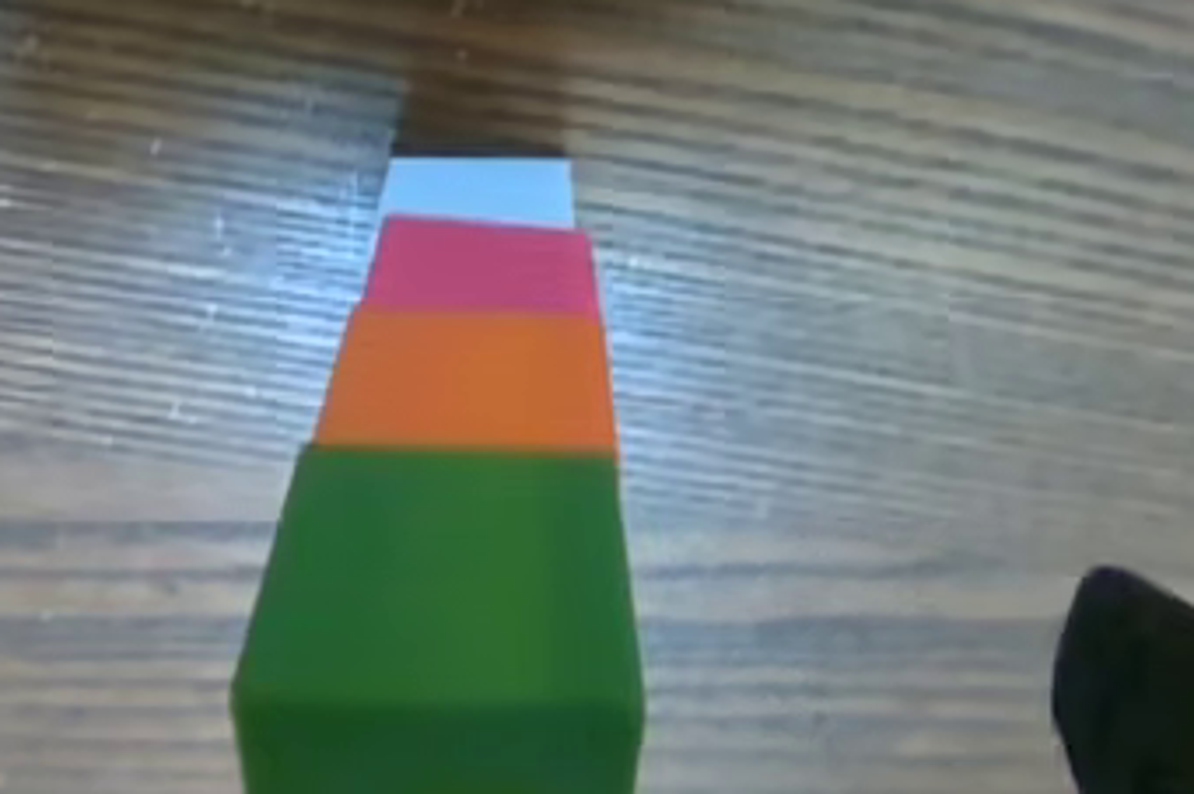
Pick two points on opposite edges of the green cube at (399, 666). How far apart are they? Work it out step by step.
Physical size ≈ 2.6 cm
Opposite edges: (239, 666), (639, 666)
Apparent size = 639 - 239 = 400 px
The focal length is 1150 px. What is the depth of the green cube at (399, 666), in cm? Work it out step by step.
Distance = focal length · physical size / apparent size = 1150 · 2.6 / 400 = 7.5 cm
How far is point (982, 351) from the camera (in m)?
0.177
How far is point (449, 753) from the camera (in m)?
0.072
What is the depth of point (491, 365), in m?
0.105
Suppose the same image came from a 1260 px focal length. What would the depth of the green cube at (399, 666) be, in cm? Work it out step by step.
Distance = focal length · physical size / apparent size = 1260 · 2.6 / 400 = 8.2 cm
